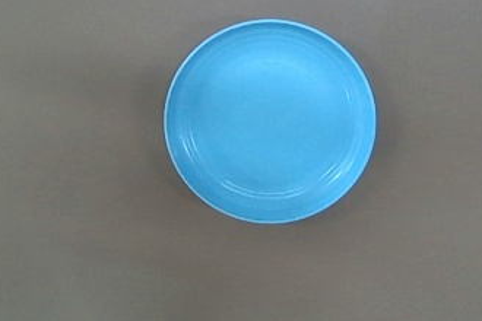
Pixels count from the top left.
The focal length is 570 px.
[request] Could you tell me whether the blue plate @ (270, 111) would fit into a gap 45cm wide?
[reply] Yes
